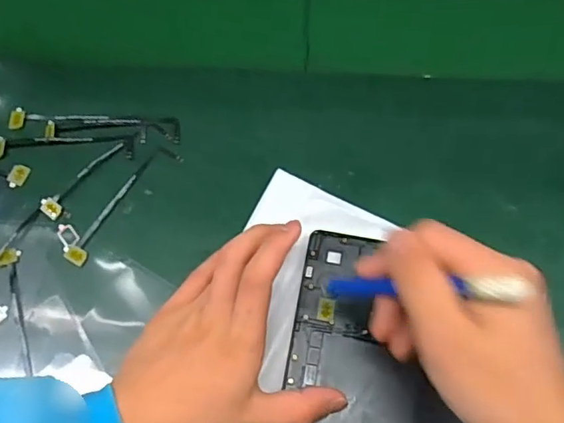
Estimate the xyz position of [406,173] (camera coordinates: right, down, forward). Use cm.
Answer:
(9.2, -2.8, 38.2)

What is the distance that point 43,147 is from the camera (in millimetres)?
387

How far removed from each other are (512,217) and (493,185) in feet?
0.10

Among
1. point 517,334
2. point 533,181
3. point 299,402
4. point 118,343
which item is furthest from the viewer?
point 533,181

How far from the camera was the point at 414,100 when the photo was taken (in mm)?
409

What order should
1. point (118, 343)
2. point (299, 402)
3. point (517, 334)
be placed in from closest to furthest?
point (517, 334) → point (299, 402) → point (118, 343)

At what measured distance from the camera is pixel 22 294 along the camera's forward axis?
34.5 centimetres

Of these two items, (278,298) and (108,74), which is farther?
(108,74)

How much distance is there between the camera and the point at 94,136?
0.39 metres

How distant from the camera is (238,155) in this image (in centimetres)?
39.0

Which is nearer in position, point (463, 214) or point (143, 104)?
point (463, 214)

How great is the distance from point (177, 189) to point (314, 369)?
160 millimetres

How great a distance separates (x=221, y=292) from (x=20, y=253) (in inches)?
6.12

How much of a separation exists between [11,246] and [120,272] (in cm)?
7.8

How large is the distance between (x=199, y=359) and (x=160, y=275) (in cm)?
9.1

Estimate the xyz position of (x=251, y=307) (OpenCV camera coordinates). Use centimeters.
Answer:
(-1.7, 5.4, 29.0)

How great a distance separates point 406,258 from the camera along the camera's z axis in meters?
0.24

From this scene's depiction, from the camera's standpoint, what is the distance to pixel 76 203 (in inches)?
14.56

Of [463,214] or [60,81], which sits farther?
[60,81]

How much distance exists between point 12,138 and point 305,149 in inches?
8.72

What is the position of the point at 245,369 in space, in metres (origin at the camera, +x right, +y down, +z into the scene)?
(-0.020, 0.087, 0.286)

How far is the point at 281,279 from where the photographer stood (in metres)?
0.34

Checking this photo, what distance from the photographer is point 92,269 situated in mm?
351
